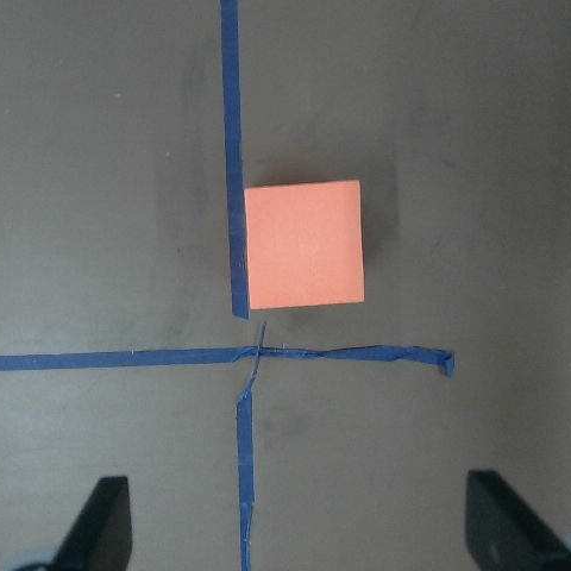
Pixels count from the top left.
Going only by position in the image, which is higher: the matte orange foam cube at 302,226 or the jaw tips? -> the matte orange foam cube at 302,226
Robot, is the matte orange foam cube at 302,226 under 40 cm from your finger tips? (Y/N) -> Y
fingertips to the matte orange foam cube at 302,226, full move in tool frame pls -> 1.2 cm right, 7.6 cm up and 12.8 cm forward
